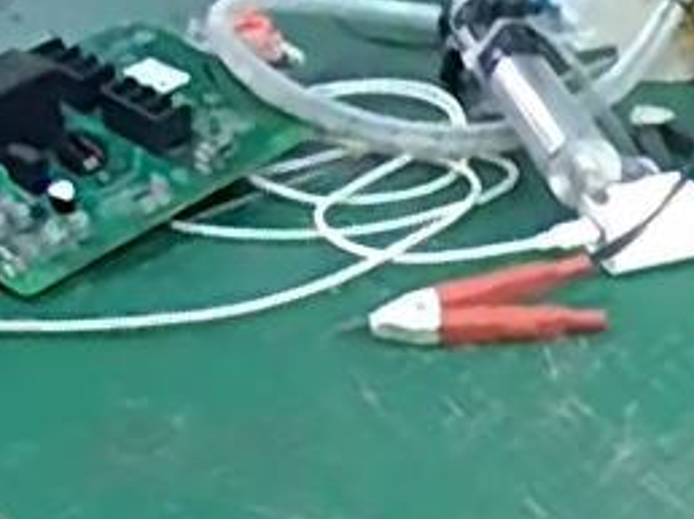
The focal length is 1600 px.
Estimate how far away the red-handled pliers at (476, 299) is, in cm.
62.6
